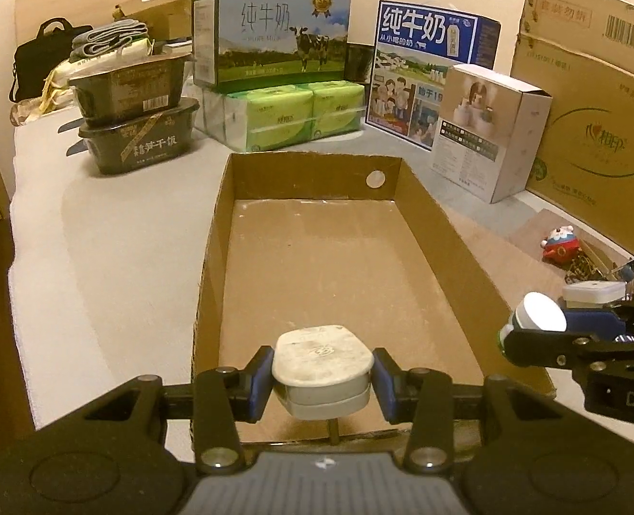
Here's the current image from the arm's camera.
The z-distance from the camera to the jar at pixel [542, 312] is 16.3 cm.
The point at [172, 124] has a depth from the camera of 50.9 cm.
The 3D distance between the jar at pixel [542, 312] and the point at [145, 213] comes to 43.1 cm.
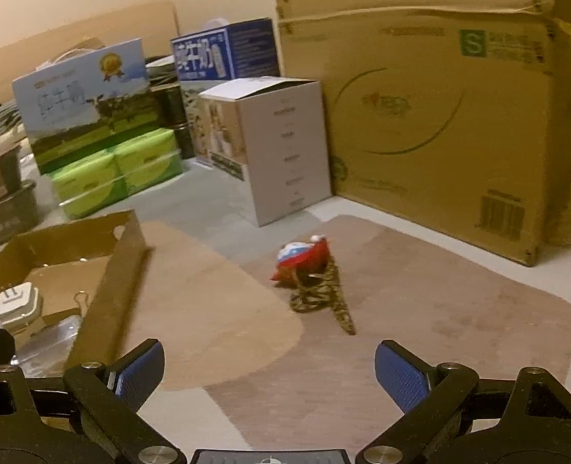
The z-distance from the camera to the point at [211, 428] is 27.2 cm.
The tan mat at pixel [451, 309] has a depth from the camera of 35.0 cm.
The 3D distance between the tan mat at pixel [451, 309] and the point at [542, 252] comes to 16.9 cm.
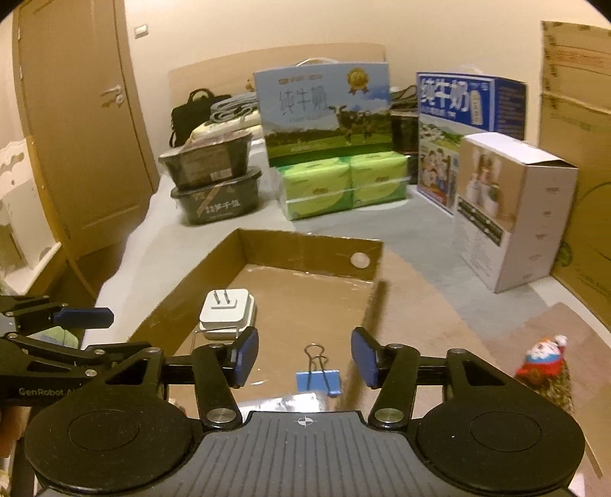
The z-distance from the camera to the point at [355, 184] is 54.0 cm.
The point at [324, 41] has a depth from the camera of 133.4 cm.
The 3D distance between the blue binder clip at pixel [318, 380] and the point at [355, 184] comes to 40.1 cm.
